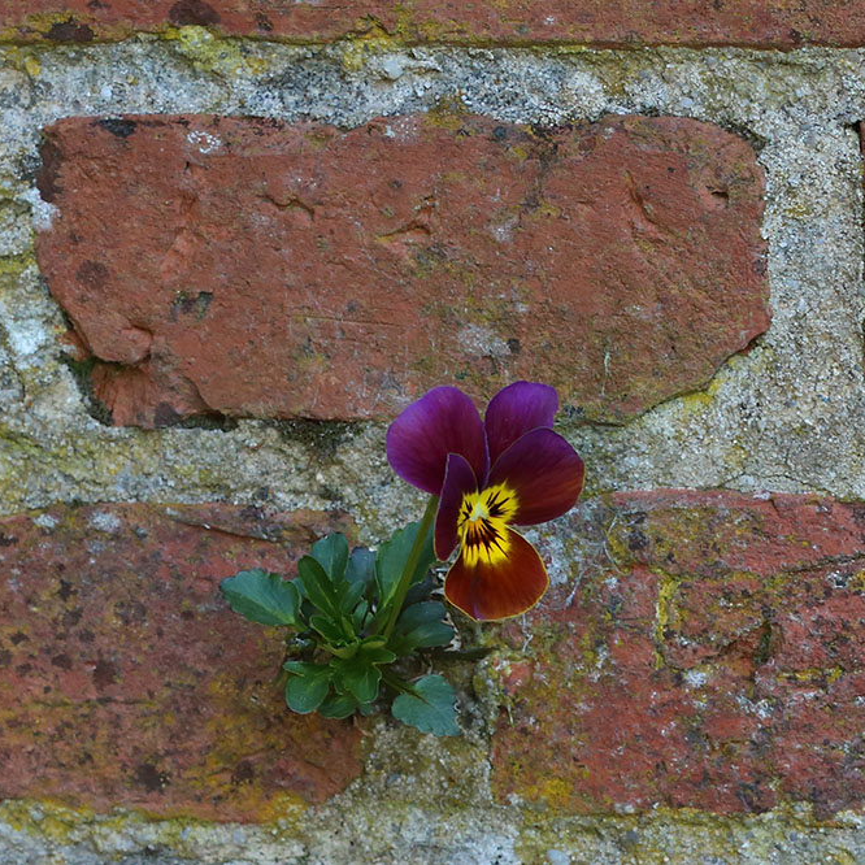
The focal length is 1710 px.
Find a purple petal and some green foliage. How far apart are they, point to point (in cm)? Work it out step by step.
Purple petal: pixel (435, 438), depth: about 46.7 cm
Green foliage: pixel (356, 627), depth: about 50.6 cm
Gap across the image: about 6.3 cm
Depth gap = 50.6 - 46.7 = 3.9 cm
Distance = sqrt(gap across the image^2 + depth gap^2) = sqrt(6.3^2 + 3.9^2) = 7.4 cm
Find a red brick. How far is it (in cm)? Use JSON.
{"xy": [401, 261], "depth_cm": 52.8}
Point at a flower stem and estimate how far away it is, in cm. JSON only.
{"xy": [411, 566], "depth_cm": 48.0}
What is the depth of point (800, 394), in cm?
53.0
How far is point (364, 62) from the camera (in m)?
0.534
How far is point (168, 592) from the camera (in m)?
0.529
